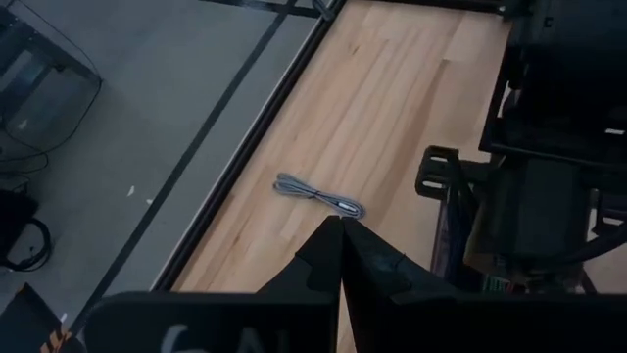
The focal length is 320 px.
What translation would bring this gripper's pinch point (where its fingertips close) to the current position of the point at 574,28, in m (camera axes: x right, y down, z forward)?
(0.105, -0.086, 0.031)

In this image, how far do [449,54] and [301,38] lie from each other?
1493 millimetres

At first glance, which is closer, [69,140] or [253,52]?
[253,52]

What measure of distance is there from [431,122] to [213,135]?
1506mm

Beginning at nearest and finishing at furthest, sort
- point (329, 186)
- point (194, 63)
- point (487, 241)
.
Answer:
point (487, 241) < point (329, 186) < point (194, 63)

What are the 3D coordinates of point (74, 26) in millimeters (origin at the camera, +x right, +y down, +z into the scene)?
(-2108, -1334, 2746)

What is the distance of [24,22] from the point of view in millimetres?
1962

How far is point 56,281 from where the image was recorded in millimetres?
1747

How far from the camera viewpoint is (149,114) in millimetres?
2046

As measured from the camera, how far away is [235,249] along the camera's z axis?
536mm

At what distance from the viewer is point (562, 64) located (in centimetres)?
14.7

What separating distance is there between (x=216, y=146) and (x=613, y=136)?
175.3 centimetres

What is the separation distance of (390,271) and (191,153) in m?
1.887

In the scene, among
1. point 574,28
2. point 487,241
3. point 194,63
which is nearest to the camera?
point 574,28

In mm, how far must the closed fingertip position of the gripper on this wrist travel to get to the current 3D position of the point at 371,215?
387

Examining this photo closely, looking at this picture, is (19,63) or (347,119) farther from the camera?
(19,63)

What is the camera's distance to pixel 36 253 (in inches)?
72.81

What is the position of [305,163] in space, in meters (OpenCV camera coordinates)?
(-0.019, -0.028, 0.560)

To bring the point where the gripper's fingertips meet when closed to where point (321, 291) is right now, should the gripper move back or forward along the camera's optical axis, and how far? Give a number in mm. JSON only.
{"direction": "back", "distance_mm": 50}

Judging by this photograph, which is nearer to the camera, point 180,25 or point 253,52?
point 253,52

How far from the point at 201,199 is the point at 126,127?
883 millimetres

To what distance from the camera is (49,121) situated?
7.719 feet

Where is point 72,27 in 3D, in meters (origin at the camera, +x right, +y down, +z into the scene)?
(-2.141, -1.329, 2.754)

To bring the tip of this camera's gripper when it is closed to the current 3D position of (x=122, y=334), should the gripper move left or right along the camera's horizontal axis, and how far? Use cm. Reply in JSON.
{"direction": "left", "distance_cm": 3.1}

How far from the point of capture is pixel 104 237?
1.763m

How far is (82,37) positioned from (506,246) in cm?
345.8

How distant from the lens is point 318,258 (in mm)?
74
